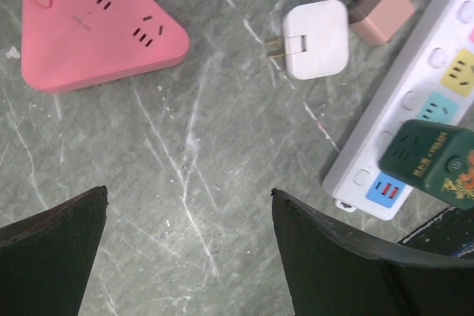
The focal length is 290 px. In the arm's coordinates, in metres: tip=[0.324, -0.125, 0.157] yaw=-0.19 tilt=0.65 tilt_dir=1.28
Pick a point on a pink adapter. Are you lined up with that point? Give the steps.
Pink adapter: at (97, 42)
Going straight down, the gripper lands at: (184, 143)
Error right in the picture ≈ -0.069 m
Error up in the picture ≈ 0.090 m
Picture right, in the arm's axes = (cos(yaw), sin(yaw)) = (cos(-0.19), sin(-0.19)) = (0.982, -0.189)
Picture up, in the arm's axes = (-sin(yaw), cos(yaw)) = (0.189, 0.982)
Move = error right · picture right + error up · picture up = -0.069 · (0.982, -0.189) + 0.090 · (0.189, 0.982) = (-0.051, 0.101) m
New position = tip + move = (0.324, -0.125) + (-0.051, 0.101) = (0.273, -0.024) m
Distance to move = √((-0.051)² + 0.101²) = 0.113 m
Lined up (within 0.02 m)? 0.113 ≥ 0.02, so no
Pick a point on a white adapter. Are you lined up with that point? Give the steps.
White adapter: at (316, 21)
Going straight down, the gripper lands at: (184, 143)
Error right in the picture ≈ 0.119 m
Error up in the picture ≈ 0.113 m
Picture right, in the arm's axes = (cos(yaw), sin(yaw)) = (cos(-0.19), sin(-0.19)) = (0.982, -0.189)
Picture up, in the arm's axes = (-sin(yaw), cos(yaw)) = (0.189, 0.982)
Move = error right · picture right + error up · picture up = 0.119 · (0.982, -0.189) + 0.113 · (0.189, 0.982) = (0.138, 0.088) m
New position = tip + move = (0.324, -0.125) + (0.138, 0.088) = (0.462, -0.037) m
Distance to move = √(0.138² + 0.088²) = 0.164 m
Lined up (within 0.02 m)? 0.164 ≥ 0.02, so no
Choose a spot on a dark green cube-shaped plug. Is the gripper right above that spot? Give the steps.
Dark green cube-shaped plug: at (430, 158)
Going straight down, the gripper lands at: (184, 143)
Error right in the picture ≈ 0.194 m
Error up in the picture ≈ 0.002 m
Picture right, in the arm's axes = (cos(yaw), sin(yaw)) = (cos(-0.19), sin(-0.19)) = (0.982, -0.189)
Picture up, in the arm's axes = (-sin(yaw), cos(yaw)) = (0.189, 0.982)
Move = error right · picture right + error up · picture up = 0.194 · (0.982, -0.189) + 0.002 · (0.189, 0.982) = (0.191, -0.035) m
New position = tip + move = (0.324, -0.125) + (0.191, -0.035) = (0.515, -0.160) m
Distance to move = √(0.191² + (-0.035)²) = 0.194 m
Lined up (within 0.02 m)? 0.194 ≥ 0.02, so no
